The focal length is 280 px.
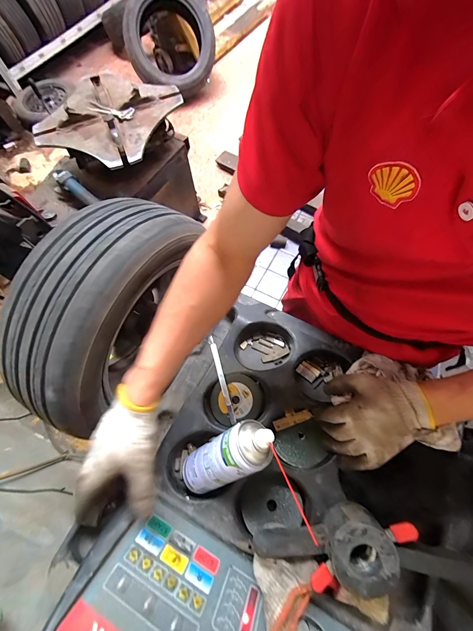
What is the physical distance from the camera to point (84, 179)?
4.440ft

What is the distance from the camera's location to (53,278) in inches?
19.27

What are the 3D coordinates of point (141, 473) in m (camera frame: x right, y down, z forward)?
(-0.123, 0.205, 0.358)

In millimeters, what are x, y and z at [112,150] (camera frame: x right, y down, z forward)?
(-495, -661, 1107)

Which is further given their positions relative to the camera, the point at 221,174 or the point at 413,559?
the point at 221,174

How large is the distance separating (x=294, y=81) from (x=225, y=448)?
0.396m

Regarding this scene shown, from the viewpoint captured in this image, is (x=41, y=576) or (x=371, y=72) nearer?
(x=371, y=72)

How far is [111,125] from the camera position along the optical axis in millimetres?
1094

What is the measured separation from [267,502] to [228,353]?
0.864ft

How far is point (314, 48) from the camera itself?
0.552 ft

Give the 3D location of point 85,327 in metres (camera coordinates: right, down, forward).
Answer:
(-0.259, 0.020, 0.475)

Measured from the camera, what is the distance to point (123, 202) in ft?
1.972

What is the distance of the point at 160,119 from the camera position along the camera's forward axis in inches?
46.25

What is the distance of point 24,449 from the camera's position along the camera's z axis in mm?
1169

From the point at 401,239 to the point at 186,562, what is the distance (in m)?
0.471

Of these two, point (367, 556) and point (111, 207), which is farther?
point (111, 207)

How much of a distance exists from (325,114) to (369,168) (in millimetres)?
52

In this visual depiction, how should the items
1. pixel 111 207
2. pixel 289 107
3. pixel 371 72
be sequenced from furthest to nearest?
pixel 111 207 > pixel 289 107 > pixel 371 72

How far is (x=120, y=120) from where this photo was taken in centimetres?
113.9

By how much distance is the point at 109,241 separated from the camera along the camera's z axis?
0.512 m

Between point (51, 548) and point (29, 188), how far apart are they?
2.246 metres

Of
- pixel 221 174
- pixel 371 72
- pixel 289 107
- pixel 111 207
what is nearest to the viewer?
pixel 371 72

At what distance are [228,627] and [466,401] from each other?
421 mm
